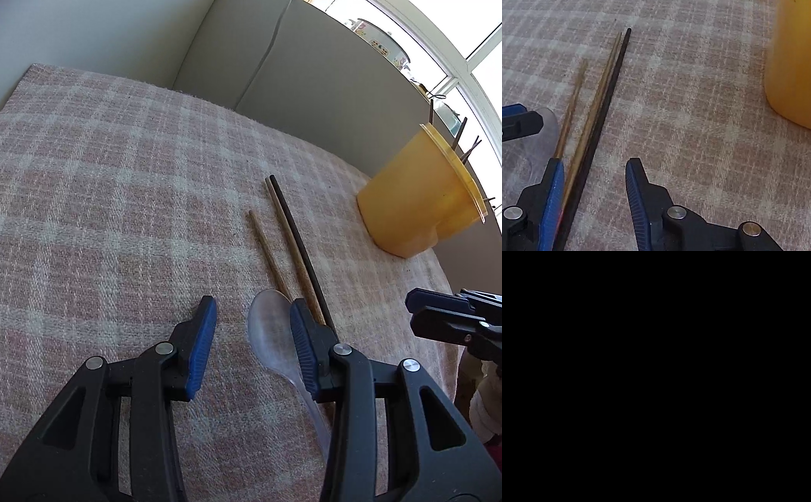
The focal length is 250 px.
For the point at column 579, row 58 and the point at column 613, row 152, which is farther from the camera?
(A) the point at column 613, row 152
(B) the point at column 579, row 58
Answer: (B) the point at column 579, row 58
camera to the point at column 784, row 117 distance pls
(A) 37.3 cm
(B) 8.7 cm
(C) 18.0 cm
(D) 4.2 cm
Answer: (C) 18.0 cm
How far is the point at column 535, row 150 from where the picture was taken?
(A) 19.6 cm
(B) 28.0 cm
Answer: (A) 19.6 cm
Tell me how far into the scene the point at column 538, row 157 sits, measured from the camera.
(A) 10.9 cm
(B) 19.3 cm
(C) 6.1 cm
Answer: (B) 19.3 cm
